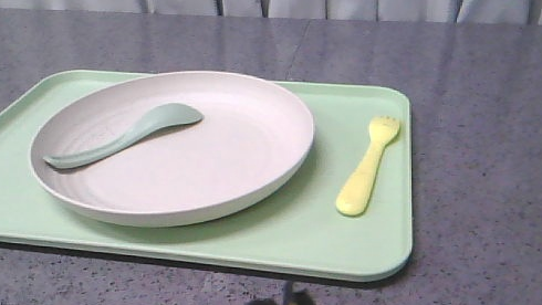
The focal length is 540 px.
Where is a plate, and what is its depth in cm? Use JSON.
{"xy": [199, 172], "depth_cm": 43.7}
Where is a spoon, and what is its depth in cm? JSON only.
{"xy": [167, 115], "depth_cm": 48.8}
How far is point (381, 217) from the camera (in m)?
0.388
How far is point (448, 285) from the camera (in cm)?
33.7
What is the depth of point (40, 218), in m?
0.401
